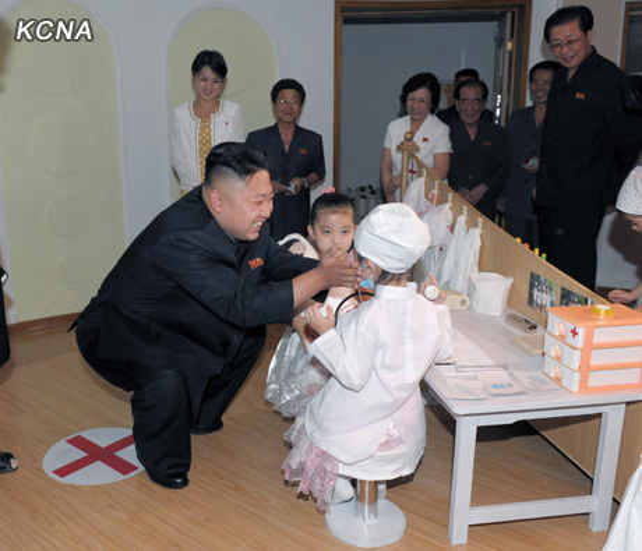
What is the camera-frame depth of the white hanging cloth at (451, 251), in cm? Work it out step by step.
Edge pixels: (460, 214), (445, 289)
True span across the line of sight: about 31.9 cm
Span in the image = sqrt((460 - 445)^2 + (289 - 214)^2) = 76 px
Focal length: about 720 px
Depth = focal length * true span / span in the image = 720 * 31.9 / 76 = 302.2 cm
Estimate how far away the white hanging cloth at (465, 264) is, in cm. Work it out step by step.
Edge pixels: (480, 224), (456, 291)
True span across the line of sight: about 28.7 cm
Span in the image = sqrt((480 - 456)^2 + (291 - 224)^2) = 71 px
Depth = focal length * true span / span in the image = 720 * 28.7 / 71 = 291.0 cm
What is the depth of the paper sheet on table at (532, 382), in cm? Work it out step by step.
Edge pixels: (511, 371), (560, 388)
True span across the line of sight: about 15.5 cm
Span in the image = sqrt((560 - 511)^2 + (388 - 371)^2) = 52 px
Depth = focal length * true span / span in the image = 720 * 15.5 / 52 = 214.6 cm
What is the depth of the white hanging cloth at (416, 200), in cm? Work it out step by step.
Edge pixels: (408, 186), (431, 207)
True span across the line of sight: about 15.4 cm
Span in the image = sqrt((431 - 408)^2 + (207 - 186)^2) = 31 px
Depth = focal length * true span / span in the image = 720 * 15.4 / 31 = 357.7 cm
